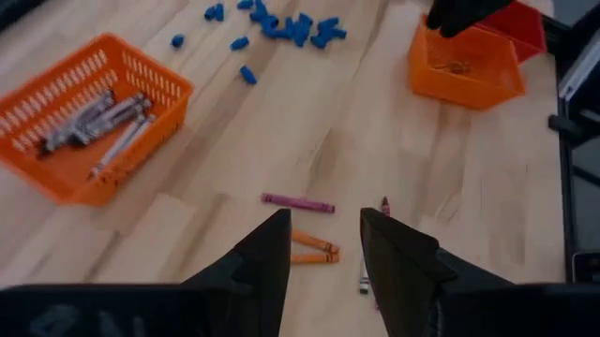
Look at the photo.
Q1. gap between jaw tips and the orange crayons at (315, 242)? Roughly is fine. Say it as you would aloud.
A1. Twenty-one centimetres

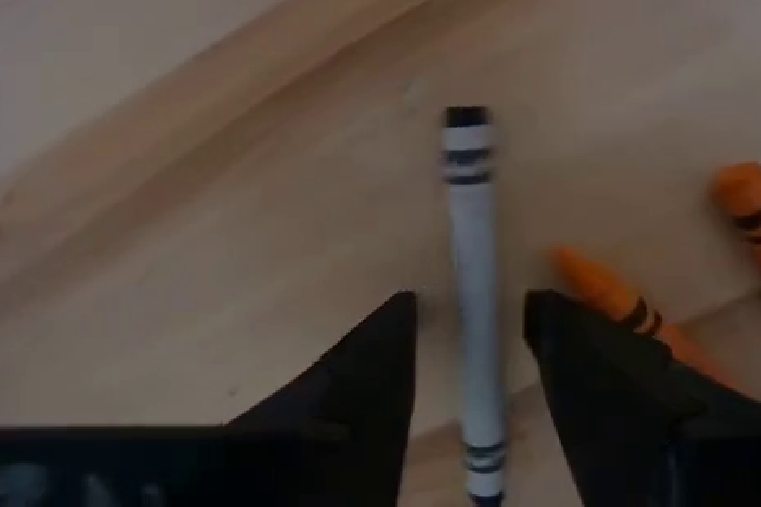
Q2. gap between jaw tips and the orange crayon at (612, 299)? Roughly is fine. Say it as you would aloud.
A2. Three centimetres

